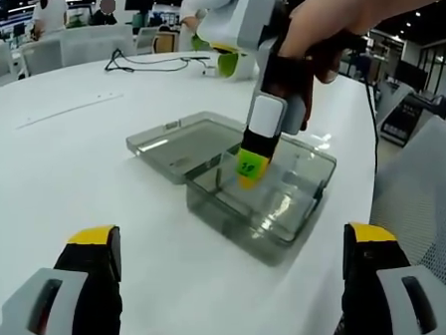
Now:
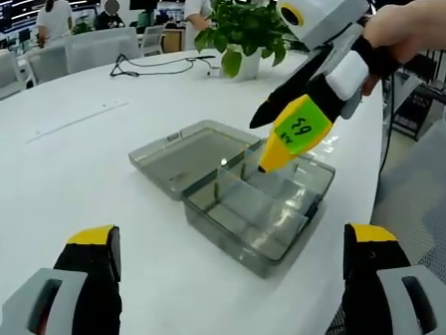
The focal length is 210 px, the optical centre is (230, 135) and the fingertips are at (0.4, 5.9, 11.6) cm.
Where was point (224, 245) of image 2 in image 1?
[228, 231]
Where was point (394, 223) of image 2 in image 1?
[394, 219]
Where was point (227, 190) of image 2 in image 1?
[229, 178]
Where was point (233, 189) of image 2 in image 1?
[235, 177]
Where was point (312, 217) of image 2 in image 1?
[318, 202]
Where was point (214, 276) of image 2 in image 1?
[218, 264]
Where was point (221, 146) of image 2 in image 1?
[220, 135]
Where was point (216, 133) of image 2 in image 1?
[215, 124]
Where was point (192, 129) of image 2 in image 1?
[191, 119]
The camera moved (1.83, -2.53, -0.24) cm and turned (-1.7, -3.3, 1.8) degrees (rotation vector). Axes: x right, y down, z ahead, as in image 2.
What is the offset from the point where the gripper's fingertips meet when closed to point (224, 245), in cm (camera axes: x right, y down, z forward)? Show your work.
In image 1: (228, 231)
Lens distortion: too large to triangulate
Depth ~ 18.8 cm
Right of the camera ~ -0.6 cm
Down from the camera ~ 11.0 cm
From the fingertips = (right, down, depth) - fingertips = (-0.6, 11.0, 18.8) - (0.4, 5.9, 11.6) = (-1.0, 5.1, 7.2) cm
Would the fingertips close on that exact spot? no
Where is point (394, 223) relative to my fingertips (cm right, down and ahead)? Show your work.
In image 1: (394, 219)
Lens distortion: large, but it mostly cancels out here
Corrected for the turn = (394, 219) rotated by (1.7, 3.3, -1.8) degrees = (415, 210)
Parallax in x = 415 - 394 = 21 px
Pixels from centre = 415 - 230 = 185 px
Depth = (focal length * move right - pixels from centre * move ahead) / parallax = (210 * 1.83 - 185 * (-0.24)) / 21 = (384.3 - (-44.4)) / 21 = 428.7 / 21 = 20.4 cm
Right of the camera ~ 22.8 cm
Down from the camera ~ 12.2 cm
From the fingertips = (right, down, depth) - fingertips = (22.8, 12.2, 20.4) - (0.4, 5.9, 11.6) = (22.4, 6.3, 8.8) cm
Would the fingertips close on that exact spot? no
